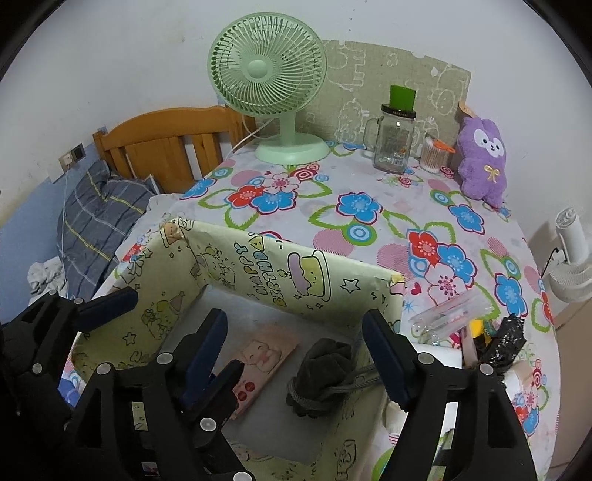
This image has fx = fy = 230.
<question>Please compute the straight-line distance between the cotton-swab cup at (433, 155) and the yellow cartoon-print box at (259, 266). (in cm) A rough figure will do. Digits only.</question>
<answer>48</answer>
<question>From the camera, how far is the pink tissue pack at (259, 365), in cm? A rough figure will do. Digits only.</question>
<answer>18</answer>
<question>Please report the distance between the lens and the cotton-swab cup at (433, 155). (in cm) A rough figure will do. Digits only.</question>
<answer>42</answer>
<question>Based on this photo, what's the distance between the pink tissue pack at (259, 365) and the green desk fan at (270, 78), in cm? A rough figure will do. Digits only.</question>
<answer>40</answer>
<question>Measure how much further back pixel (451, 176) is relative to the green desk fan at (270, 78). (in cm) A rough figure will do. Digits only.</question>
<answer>15</answer>
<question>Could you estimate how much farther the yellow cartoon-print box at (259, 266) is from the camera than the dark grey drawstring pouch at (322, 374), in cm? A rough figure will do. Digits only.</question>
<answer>5</answer>
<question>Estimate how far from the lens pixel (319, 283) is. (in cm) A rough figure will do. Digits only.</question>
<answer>16</answer>
